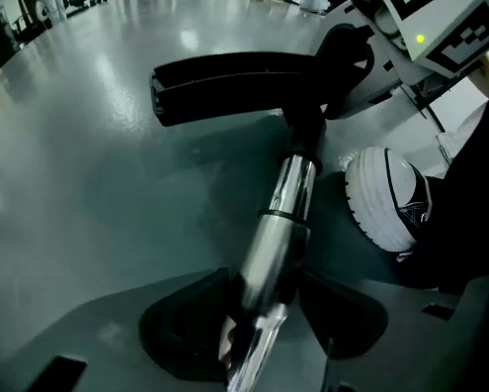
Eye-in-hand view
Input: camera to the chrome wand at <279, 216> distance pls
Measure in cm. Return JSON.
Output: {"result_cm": 12.1}
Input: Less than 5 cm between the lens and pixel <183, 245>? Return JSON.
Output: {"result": false}
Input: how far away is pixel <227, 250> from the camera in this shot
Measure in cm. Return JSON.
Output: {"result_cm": 13.3}
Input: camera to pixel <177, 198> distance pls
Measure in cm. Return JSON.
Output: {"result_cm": 14.2}
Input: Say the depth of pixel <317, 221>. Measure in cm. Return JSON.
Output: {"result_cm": 16.3}
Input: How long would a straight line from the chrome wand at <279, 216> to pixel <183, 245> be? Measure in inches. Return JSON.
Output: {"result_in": 3.6}
